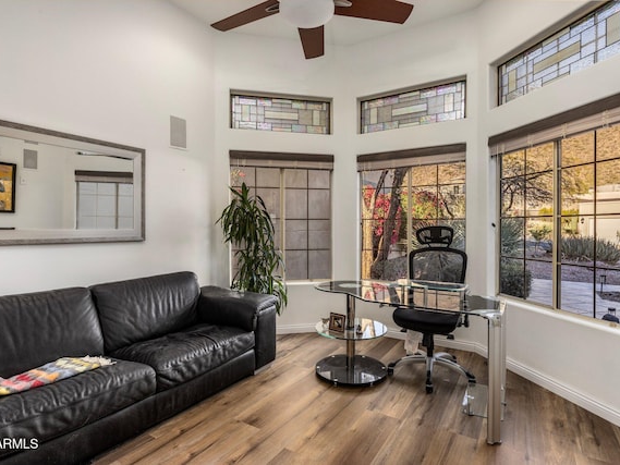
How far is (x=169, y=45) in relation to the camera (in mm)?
3389

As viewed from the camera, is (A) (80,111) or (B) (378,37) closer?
(A) (80,111)

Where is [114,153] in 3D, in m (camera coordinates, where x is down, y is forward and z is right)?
(-0.68, 2.93, -1.67)

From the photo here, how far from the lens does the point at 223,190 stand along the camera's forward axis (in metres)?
3.92

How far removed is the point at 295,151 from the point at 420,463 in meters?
3.18

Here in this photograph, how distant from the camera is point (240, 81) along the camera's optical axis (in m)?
3.94

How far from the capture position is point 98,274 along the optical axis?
2.85 meters

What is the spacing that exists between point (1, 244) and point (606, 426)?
13.6ft

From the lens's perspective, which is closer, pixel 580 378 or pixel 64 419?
pixel 64 419

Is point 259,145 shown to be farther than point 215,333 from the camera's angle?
Yes

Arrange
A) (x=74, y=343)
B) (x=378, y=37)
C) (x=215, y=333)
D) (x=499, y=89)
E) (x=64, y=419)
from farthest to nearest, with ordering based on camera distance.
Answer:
1. (x=378, y=37)
2. (x=499, y=89)
3. (x=215, y=333)
4. (x=74, y=343)
5. (x=64, y=419)

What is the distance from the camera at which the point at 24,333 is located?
2.09 metres

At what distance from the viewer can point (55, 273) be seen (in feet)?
8.45

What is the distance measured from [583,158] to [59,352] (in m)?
3.99

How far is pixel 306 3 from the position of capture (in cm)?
194

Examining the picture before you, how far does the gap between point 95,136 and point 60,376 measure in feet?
6.13

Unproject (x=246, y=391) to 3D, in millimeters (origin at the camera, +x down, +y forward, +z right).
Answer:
(1251, 2697, -498)

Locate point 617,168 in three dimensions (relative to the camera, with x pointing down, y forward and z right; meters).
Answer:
(-0.46, 2.44, 2.17)

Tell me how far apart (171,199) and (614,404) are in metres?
3.87

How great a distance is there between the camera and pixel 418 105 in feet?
12.8

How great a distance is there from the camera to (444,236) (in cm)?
313

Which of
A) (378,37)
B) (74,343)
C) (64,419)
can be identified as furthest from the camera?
(378,37)

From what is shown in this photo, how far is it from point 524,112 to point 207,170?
3112mm
